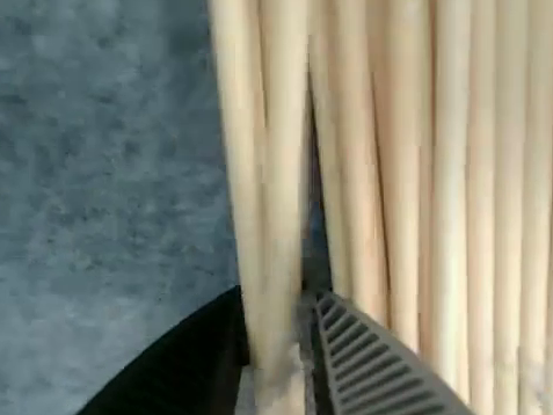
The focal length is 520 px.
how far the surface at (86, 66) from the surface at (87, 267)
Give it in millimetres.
42 mm.
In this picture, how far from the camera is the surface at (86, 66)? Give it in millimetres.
91 mm.
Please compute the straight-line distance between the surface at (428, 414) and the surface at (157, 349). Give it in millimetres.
52 mm.
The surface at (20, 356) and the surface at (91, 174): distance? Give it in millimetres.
52 mm.
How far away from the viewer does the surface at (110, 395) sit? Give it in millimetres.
93 mm.
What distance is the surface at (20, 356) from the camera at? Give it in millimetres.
122 mm.
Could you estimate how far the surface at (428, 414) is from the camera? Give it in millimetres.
87 mm.
